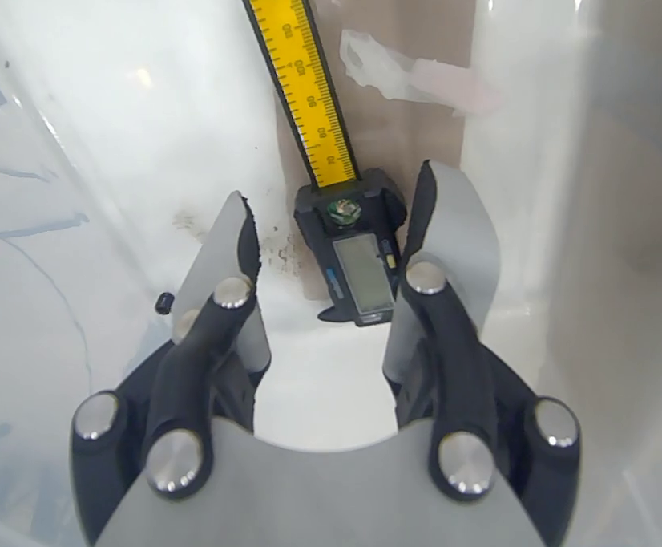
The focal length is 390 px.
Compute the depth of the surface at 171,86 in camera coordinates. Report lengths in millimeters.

106 millimeters.

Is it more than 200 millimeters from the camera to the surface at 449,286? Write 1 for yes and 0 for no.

0

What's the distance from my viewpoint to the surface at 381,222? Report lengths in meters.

0.120 meters.

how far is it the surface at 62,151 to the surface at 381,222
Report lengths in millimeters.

111 millimeters.

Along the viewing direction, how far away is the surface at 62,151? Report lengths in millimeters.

123 millimeters.

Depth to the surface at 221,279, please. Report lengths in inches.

3.7 inches.

